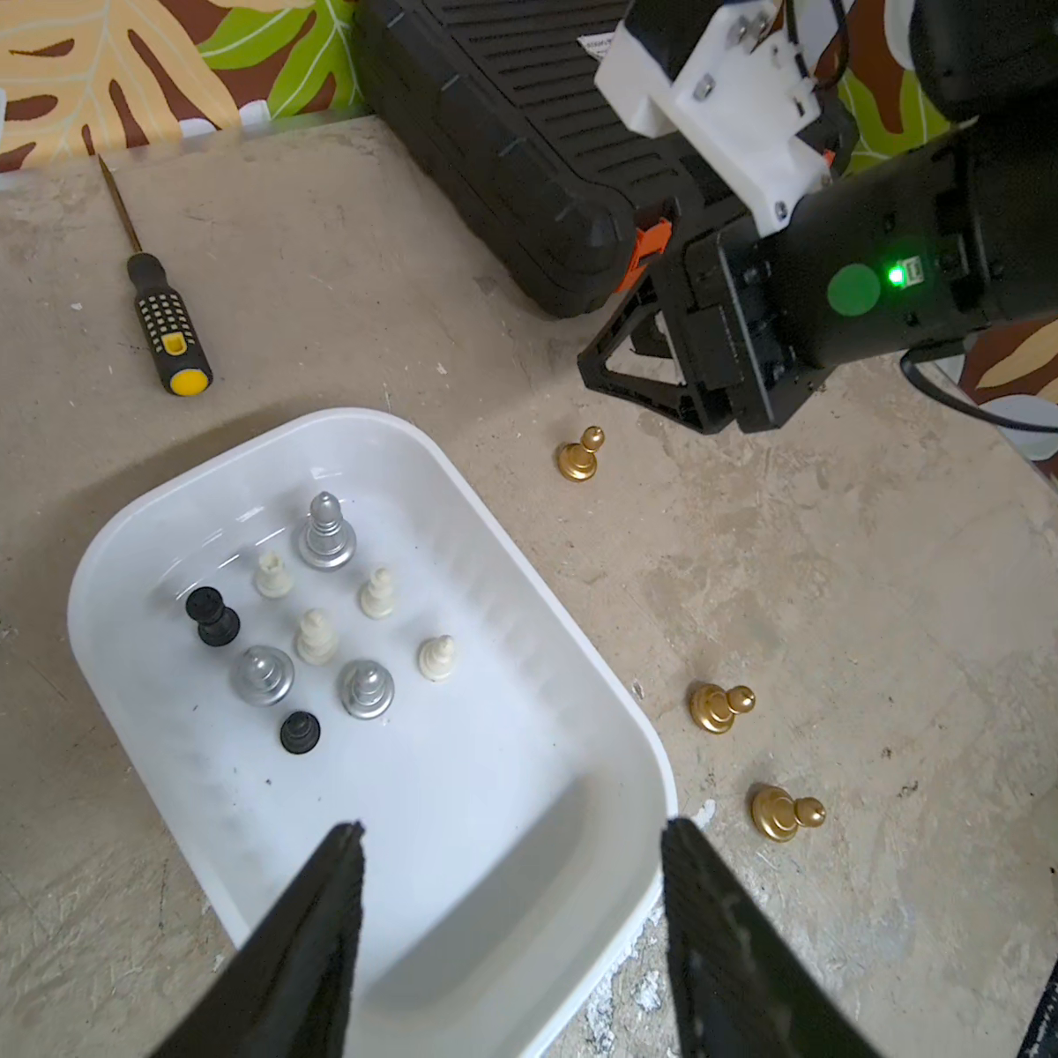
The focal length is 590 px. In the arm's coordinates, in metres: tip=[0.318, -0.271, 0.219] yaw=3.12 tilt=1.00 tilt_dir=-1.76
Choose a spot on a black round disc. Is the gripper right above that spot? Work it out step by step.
Black round disc: at (300, 733)
Going straight down, the gripper lands at: (406, 867)
Gap right in the picture: about -0.053 m
Gap up in the picture: about 0.050 m
Picture right, in the arm's axes = (cos(yaw), sin(yaw)) = (cos(3.12), sin(3.12)) = (-1.000, 0.022)
Picture up, in the arm's axes = (-sin(yaw), cos(yaw)) = (-0.022, -1.000)
Move = gap right * picture right + gap up * picture up = -0.053 * (-1.000, 0.022) + 0.050 * (-0.022, -1.000) = (0.052, -0.051) m
Target = tip + move = (0.318, -0.271) + (0.052, -0.051) = (0.370, -0.322) m
Length of the move = sqrt(0.052^2 + (-0.051)^2) = 0.073 m
Lined up (within 0.02 m)? 0.073 >= 0.02, so no
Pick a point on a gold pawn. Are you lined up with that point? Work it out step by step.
Gold pawn: at (576, 457)
Going straight down, the gripper lands at: (406, 867)
Gap right in the picture: about 0.085 m
Gap up in the picture: about 0.212 m
Picture right, in the arm's axes = (cos(yaw), sin(yaw)) = (cos(3.12), sin(3.12)) = (-1.000, 0.022)
Picture up, in the arm's axes = (-sin(yaw), cos(yaw)) = (-0.022, -1.000)
Move = gap right * picture right + gap up * picture up = 0.085 * (-1.000, 0.022) + 0.212 * (-0.022, -1.000) = (-0.090, -0.210) m
Target = tip + move = (0.318, -0.271) + (-0.090, -0.210) = (0.228, -0.481) m
Length of the move = sqrt((-0.090)^2 + (-0.210)^2) = 0.228 m
Lined up (within 0.02 m)? 0.228 >= 0.02, so no
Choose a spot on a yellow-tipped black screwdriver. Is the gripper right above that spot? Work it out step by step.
Yellow-tipped black screwdriver: at (176, 350)
Going straight down, the gripper lands at: (406, 867)
Gap right in the picture: about -0.144 m
Gap up in the picture: about 0.226 m
Picture right, in the arm's axes = (cos(yaw), sin(yaw)) = (cos(3.12), sin(3.12)) = (-1.000, 0.022)
Picture up, in the arm's axes = (-sin(yaw), cos(yaw)) = (-0.022, -1.000)
Move = gap right * picture right + gap up * picture up = -0.144 * (-1.000, 0.022) + 0.226 * (-0.022, -1.000) = (0.139, -0.229) m
Target = tip + move = (0.318, -0.271) + (0.139, -0.229) = (0.457, -0.500) m
Length of the move = sqrt(0.139^2 + (-0.229)^2) = 0.268 m
Lined up (within 0.02 m)? 0.268 >= 0.02, so no
